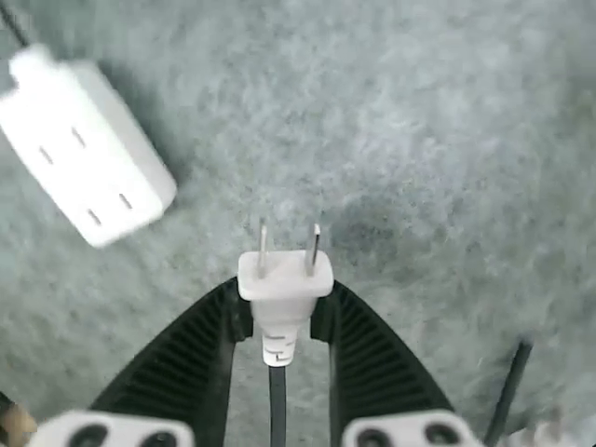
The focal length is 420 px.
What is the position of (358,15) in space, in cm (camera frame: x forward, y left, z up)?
(12.3, -1.5, 6.1)

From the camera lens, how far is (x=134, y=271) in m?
0.161

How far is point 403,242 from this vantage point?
15.6 centimetres

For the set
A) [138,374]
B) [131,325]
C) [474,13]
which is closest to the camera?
[138,374]

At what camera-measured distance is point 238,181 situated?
0.478 ft

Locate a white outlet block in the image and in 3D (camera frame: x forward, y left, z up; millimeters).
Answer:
[83,154], at (122, 65, 20)

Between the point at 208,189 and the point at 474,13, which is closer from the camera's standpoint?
the point at 474,13

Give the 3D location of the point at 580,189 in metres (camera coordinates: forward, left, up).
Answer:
(0.147, -0.096, 0.012)

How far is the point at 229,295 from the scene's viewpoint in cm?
11.7

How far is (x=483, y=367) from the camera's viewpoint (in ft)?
0.598

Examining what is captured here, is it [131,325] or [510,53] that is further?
[131,325]

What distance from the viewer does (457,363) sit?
7.13 inches

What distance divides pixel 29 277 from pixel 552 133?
0.196m

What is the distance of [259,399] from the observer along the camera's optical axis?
0.188 m

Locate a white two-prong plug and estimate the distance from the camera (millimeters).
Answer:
(284,272), 120 millimeters

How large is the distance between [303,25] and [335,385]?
0.326 feet

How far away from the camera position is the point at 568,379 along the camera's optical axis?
186 millimetres

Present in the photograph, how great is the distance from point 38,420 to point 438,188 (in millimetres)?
205

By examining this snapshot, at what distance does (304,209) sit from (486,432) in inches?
5.59
